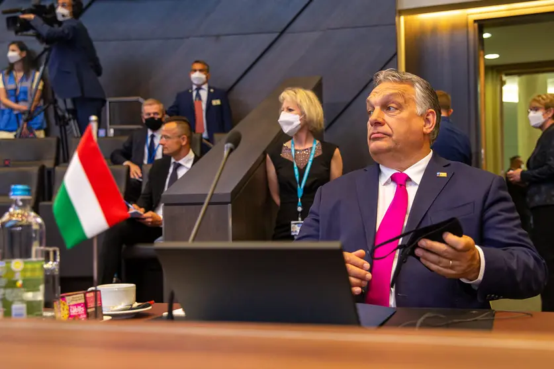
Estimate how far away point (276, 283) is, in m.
1.062
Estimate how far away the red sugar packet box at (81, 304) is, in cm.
146.6
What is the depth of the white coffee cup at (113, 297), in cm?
167.3
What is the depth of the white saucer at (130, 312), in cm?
160.6
